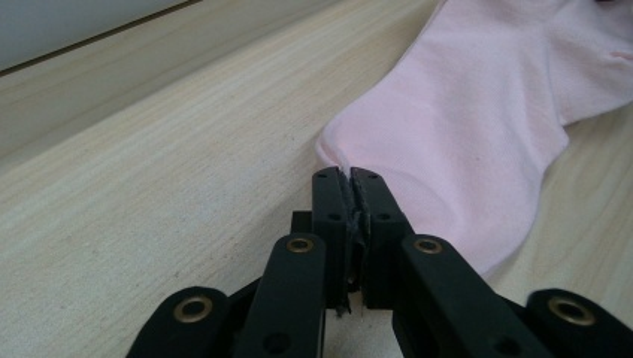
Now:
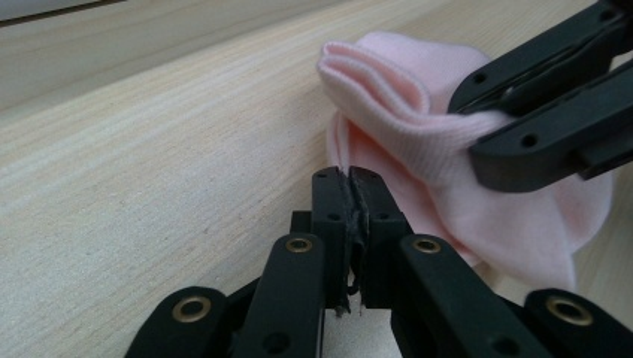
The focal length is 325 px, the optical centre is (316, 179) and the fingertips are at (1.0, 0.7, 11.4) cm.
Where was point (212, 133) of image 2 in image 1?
[184, 170]
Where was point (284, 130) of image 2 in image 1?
[270, 151]
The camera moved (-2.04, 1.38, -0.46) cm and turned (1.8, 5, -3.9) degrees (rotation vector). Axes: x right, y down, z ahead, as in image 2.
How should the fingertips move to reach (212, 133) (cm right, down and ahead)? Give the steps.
Same point in image 1: (184, 170)
Lens distortion: small
With the camera's turn undone = (184, 170) rotated by (-1.8, -5, 3.9) degrees = (150, 170)
Parallax in x = 150 − 212 = -62 px
Pixels from centre = 150 − 316 = -166 px
Depth = (focal length × move right − pixels from centre × move ahead) / parallax = (325 × (-2.04) − (-166) × (-0.46)) / (-62) = (-663 − 76.36) / (-62) = -739.36 / (-62) = 11.9 cm
Right of the camera = (x − centre x) × depth / focal length = (212 − 316) × 11.9 / 325 = -3.8 cm
Down from the camera = (y − centre y) × depth / focal length = (133 − 179) × 11.9 / 325 = -1.7 cm
From the fingertips = (right, down, depth) − fingertips = (-3.8, -1.7, 11.9) − (1.0, 0.7, 11.4) = (-4.8, -2.4, 0.5) cm
Would the fingertips close on that exact spot? no
